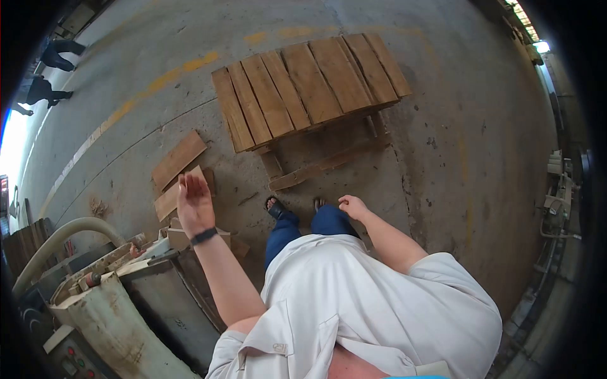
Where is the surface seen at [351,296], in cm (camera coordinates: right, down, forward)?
(8.2, 14.7, 26.4)

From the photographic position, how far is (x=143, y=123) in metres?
1.201

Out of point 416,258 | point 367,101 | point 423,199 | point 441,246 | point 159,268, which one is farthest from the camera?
point 441,246

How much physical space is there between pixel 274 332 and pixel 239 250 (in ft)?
4.007

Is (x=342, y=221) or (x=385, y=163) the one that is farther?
(x=385, y=163)

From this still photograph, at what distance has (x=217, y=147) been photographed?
4.226 ft

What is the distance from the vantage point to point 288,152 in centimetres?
136.0

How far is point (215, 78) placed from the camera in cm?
86.3

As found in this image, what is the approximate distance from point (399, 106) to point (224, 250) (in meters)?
1.856

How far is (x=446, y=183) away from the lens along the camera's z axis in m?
1.644

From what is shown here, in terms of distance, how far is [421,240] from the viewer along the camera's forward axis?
1706 millimetres

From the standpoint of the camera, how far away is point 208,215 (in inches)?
15.53

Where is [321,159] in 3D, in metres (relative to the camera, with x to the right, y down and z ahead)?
(0.170, -0.289, 1.364)

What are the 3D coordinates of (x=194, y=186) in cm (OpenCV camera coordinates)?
(-24.4, -3.2, 41.5)

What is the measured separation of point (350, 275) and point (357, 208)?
0.353 metres

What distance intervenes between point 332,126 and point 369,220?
0.930 meters

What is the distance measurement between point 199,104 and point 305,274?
1.465 meters

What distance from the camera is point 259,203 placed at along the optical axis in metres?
1.395

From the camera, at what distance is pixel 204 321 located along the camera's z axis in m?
0.614

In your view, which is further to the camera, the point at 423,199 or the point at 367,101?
the point at 423,199

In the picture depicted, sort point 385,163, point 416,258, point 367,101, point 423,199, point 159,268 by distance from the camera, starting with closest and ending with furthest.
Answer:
1. point 416,258
2. point 159,268
3. point 367,101
4. point 385,163
5. point 423,199

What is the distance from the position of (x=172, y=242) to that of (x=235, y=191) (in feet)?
1.952

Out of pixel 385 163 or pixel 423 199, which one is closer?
pixel 385 163
